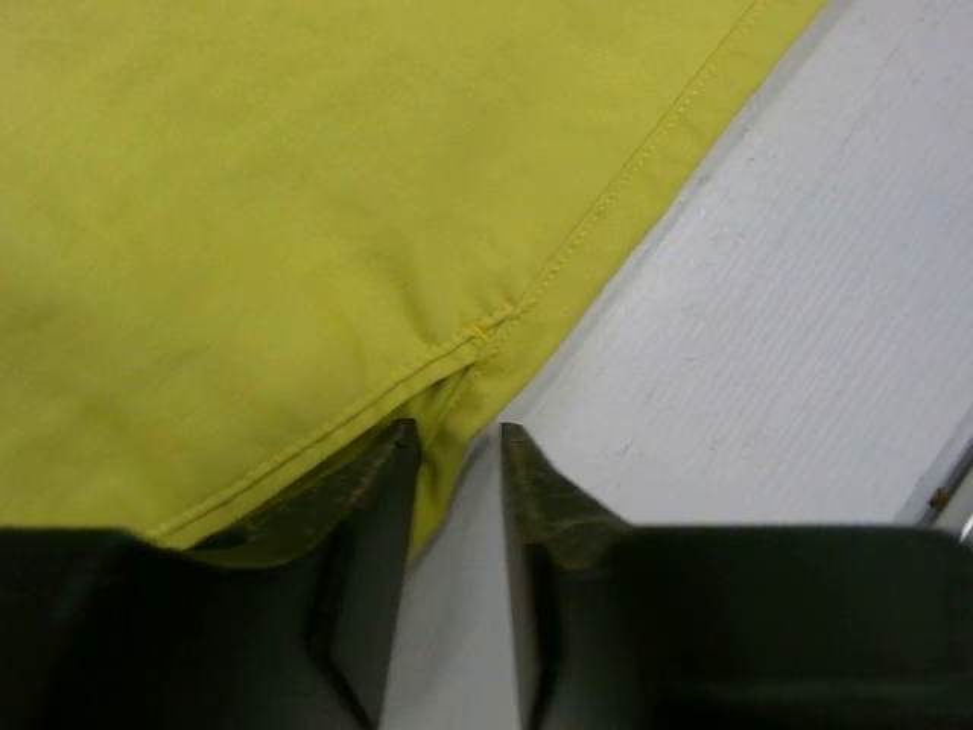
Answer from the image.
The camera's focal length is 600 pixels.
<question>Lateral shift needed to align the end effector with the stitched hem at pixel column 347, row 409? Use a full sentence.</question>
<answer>The side offset from the fingertips to the stitched hem at pixel column 347, row 409 works out to 1.0 in to the left.</answer>
